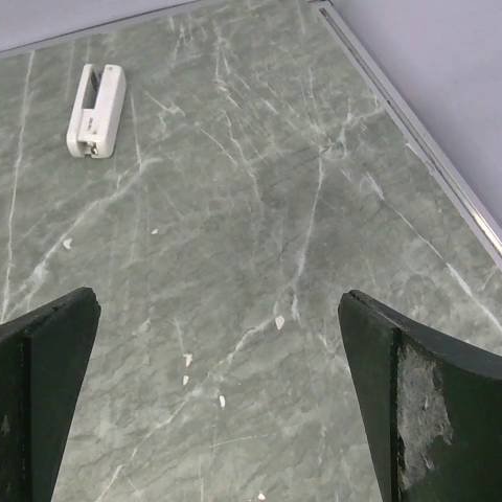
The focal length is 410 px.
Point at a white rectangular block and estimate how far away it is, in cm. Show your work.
Location: (96, 110)
Edge pixels: (74, 106), (121, 116)
Apparent span = √((121 − 74)² + (116 − 106)²) = 48 px
True span ≈ 4.4 cm
Depth = focal length × true span ÷ apparent span = 410 × 4.4 ÷ 48 = 37.6 cm
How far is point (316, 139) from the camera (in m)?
0.407
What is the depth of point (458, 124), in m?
0.416
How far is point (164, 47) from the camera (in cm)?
46.1
